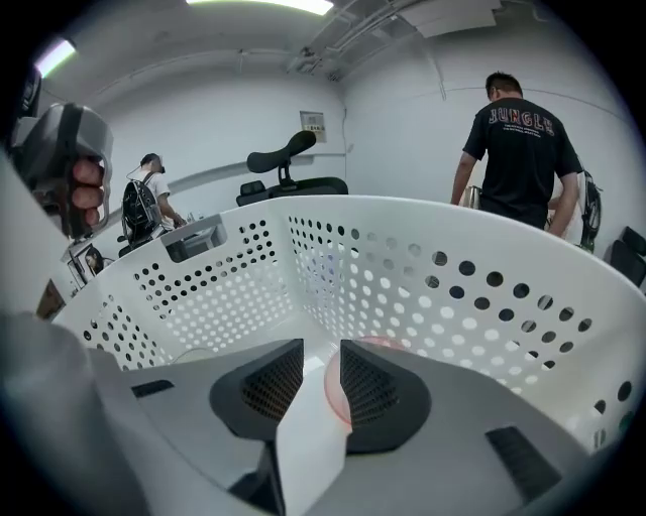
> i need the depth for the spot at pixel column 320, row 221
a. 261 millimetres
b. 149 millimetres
b. 149 millimetres
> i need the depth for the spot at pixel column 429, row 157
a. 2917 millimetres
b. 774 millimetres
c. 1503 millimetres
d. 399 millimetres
c. 1503 millimetres
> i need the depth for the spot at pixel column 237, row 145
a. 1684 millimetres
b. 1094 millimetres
a. 1684 millimetres
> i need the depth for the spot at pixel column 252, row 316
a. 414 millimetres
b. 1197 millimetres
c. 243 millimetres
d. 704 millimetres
c. 243 millimetres
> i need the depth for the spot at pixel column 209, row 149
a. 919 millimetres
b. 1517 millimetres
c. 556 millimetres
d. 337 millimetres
b. 1517 millimetres
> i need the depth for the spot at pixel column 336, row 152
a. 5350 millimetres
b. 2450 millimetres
b. 2450 millimetres
